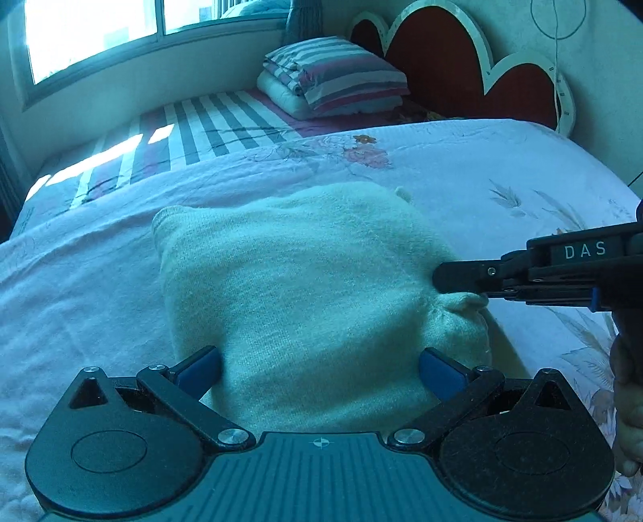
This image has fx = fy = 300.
* **range to the surface at <311, 96> (inches):** 41
* **camera range to the surface at <268, 276> (inches):** 6
* **the surface at <392, 412>/the surface at <297, 321> closer to camera:** surface at <392, 412>
* **the surface at <134, 152> camera distance (inches):** 39
* **closer: the surface at <89, 129> or the surface at <505, 172>:** surface at <505, 172>
